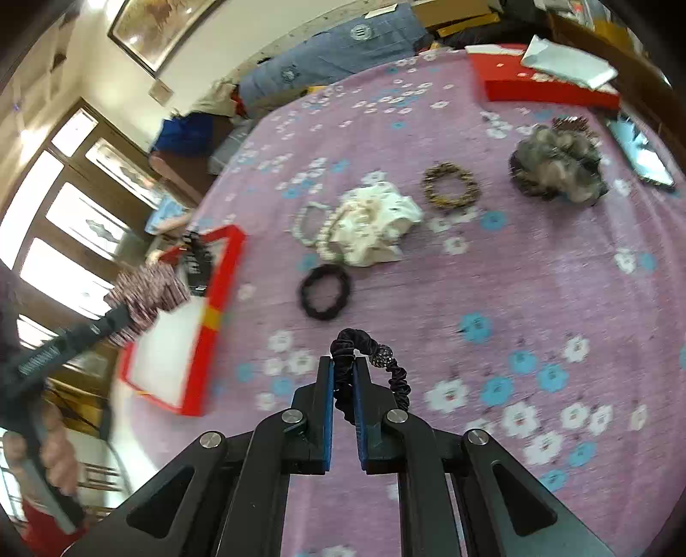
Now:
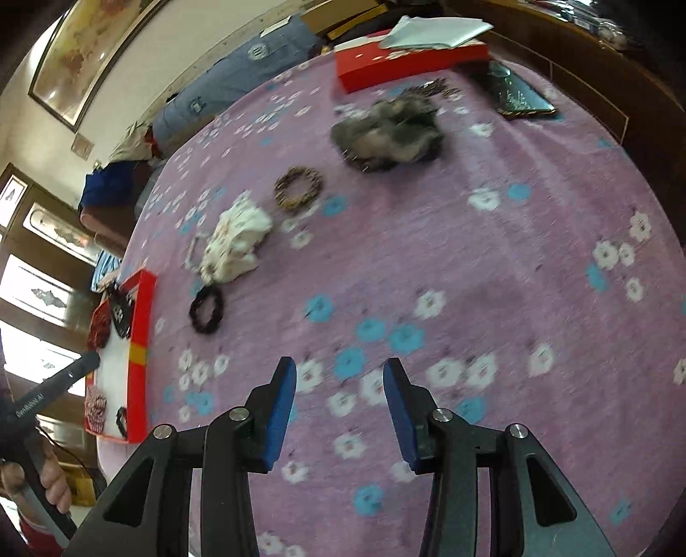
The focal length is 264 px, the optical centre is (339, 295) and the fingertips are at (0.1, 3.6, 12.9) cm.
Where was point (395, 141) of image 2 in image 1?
[575, 180]
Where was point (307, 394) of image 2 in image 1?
[446, 414]
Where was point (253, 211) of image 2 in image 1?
[401, 197]
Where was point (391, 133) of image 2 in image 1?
[574, 171]
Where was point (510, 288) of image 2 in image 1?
[632, 350]
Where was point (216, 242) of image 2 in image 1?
[349, 219]
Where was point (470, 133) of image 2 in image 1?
[614, 187]
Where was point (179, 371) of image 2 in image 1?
[267, 352]
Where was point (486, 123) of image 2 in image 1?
[624, 181]
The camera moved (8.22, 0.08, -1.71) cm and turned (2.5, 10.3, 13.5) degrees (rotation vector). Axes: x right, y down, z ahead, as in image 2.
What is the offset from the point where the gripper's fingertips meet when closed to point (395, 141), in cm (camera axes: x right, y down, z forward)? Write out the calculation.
Match in image 1: (575, 180)
Lens distortion: too large to triangulate
Depth: about 16.5 cm
Right of the camera: about 4.1 cm
Down from the camera: about -11.2 cm
From the fingertips = (right, down, depth) - fingertips = (4.1, -11.2, 16.5) - (0.1, 3.6, 12.9) = (4.0, -14.8, 3.6) cm
Would closing now pinch that exact spot? no
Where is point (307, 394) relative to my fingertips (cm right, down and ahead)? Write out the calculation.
Match in image 1: (446, 414)
Lens distortion: too large to triangulate
Depth: about 17.8 cm
Right of the camera: about -2.2 cm
Down from the camera: about 7.1 cm
From the fingertips = (right, down, depth) - fingertips = (-2.2, 7.1, 17.8) - (0.1, 3.6, 12.9) = (-2.3, 3.5, 4.9) cm
Would closing now pinch that exact spot? no
